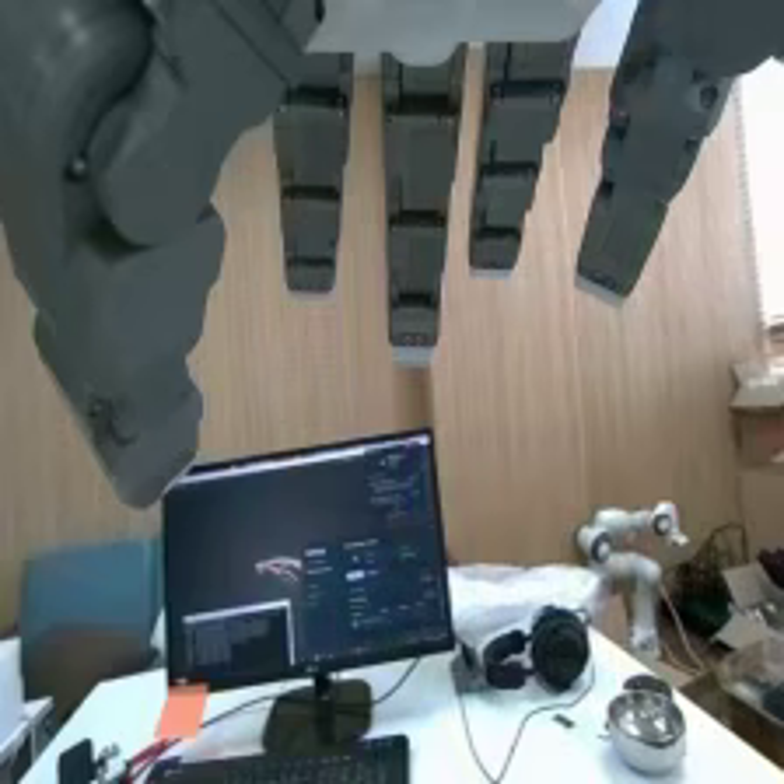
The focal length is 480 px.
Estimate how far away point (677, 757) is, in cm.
70.5
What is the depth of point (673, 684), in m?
1.675
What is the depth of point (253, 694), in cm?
104.4
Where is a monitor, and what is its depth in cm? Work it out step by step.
Location: (316, 565)
Opposite edges: (166, 607), (444, 579)
Span in pixels = √((444 − 166)² + (607 − 579)²) = 279 px
Real span ≈ 54.3 cm
Distance from the camera = focal length × real span / span in pixels = 480 × 54.3 / 279 = 93.4 cm
